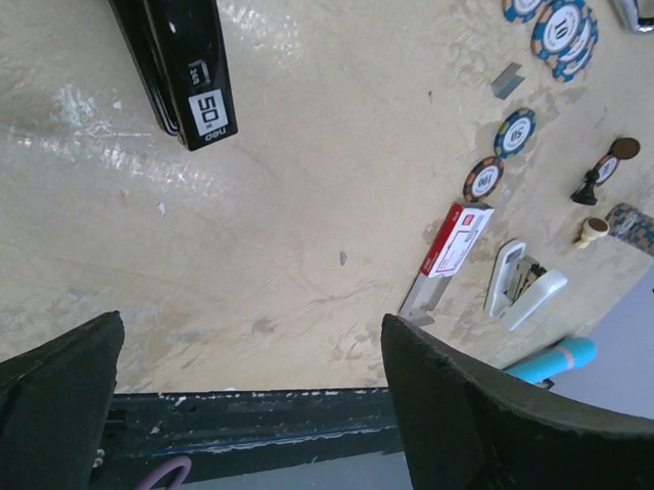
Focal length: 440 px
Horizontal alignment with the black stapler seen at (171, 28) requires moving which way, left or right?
left
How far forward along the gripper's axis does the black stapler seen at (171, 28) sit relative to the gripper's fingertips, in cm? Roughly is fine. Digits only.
7
